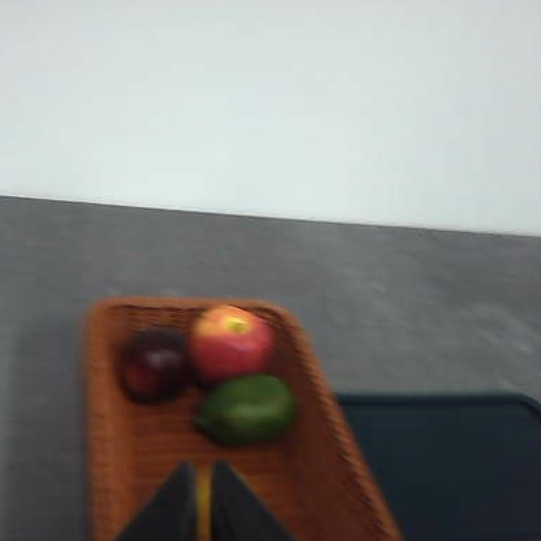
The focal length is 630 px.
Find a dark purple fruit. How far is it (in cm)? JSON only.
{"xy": [155, 370], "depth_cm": 50.7}
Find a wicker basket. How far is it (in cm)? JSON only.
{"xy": [309, 474], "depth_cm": 48.7}
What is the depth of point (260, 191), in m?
0.865
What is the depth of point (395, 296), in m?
0.778
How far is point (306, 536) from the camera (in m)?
0.464
